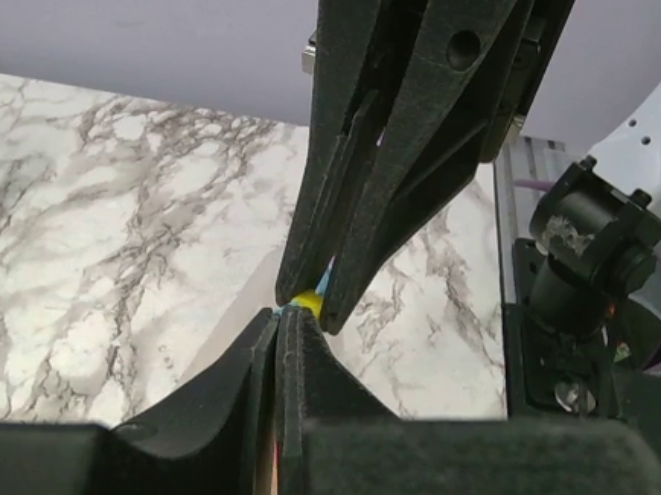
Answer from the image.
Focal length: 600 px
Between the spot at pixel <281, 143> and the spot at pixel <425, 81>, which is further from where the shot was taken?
spot at pixel <281, 143>

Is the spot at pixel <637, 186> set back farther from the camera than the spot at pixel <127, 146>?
no

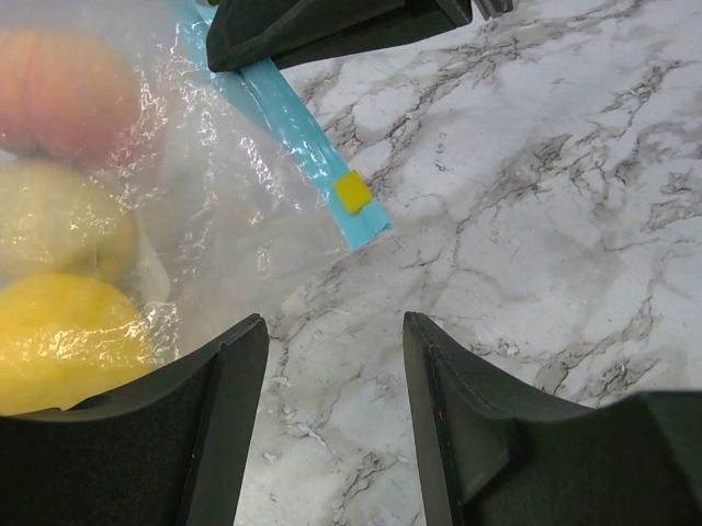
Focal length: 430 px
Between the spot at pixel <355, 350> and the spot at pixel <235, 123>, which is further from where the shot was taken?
spot at pixel <355, 350>

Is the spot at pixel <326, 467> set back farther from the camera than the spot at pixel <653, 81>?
no

